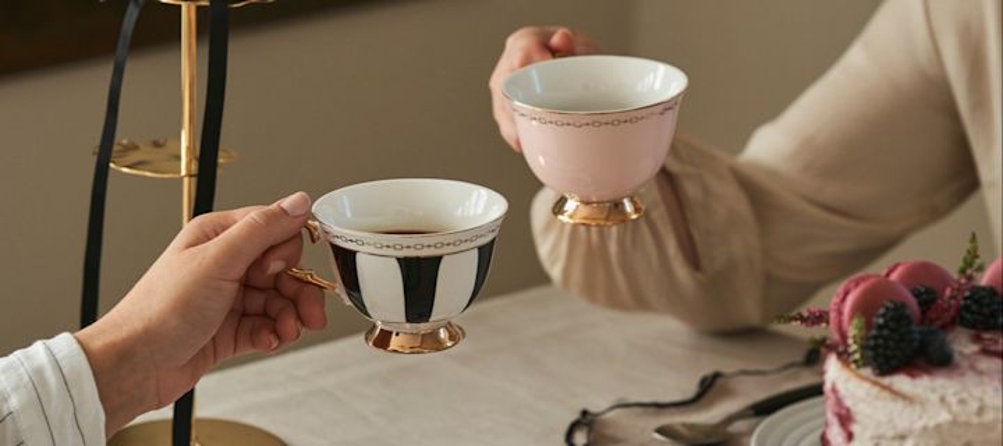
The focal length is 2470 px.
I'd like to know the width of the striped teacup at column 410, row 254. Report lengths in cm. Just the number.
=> 9.6
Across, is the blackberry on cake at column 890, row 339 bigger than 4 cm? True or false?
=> False
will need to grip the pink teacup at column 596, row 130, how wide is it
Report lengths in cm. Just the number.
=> 8.7
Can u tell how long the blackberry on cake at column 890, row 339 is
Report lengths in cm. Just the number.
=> 3.5
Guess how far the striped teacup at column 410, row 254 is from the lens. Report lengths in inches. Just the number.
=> 44.9
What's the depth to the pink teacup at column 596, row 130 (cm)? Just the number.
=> 123.8
